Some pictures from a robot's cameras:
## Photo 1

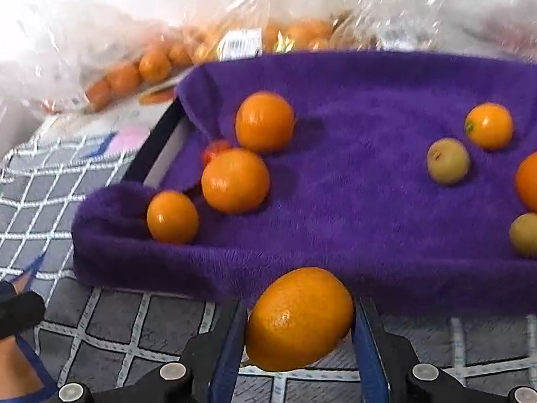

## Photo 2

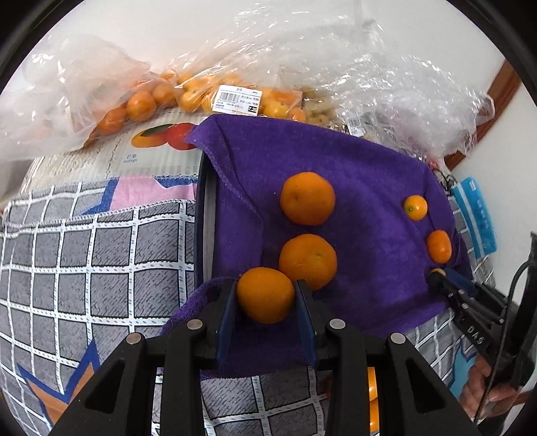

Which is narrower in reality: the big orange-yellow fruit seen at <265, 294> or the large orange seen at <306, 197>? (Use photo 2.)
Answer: big orange-yellow fruit
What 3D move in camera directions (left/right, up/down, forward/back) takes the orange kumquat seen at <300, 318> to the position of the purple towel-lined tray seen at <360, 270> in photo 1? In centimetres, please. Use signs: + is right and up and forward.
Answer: (+2.6, +0.8, +4.4)
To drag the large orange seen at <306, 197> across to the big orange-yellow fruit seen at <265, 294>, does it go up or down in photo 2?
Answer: down
